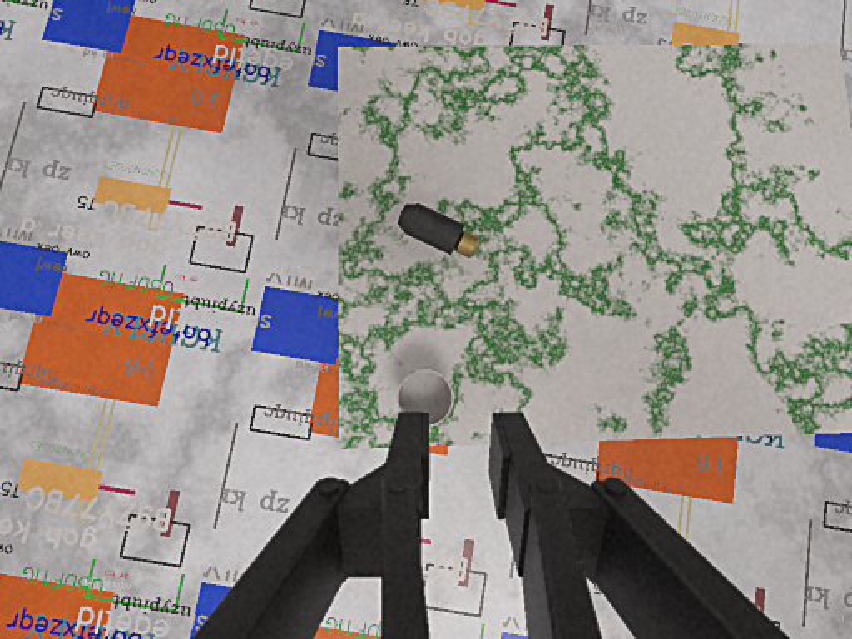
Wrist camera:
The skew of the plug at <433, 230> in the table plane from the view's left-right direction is 25 degrees.
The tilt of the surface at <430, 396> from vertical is 90 degrees.
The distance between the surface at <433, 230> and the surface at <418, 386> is 10.0 cm.
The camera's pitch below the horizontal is 84 degrees.
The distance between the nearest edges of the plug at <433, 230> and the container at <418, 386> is 7.6 cm.
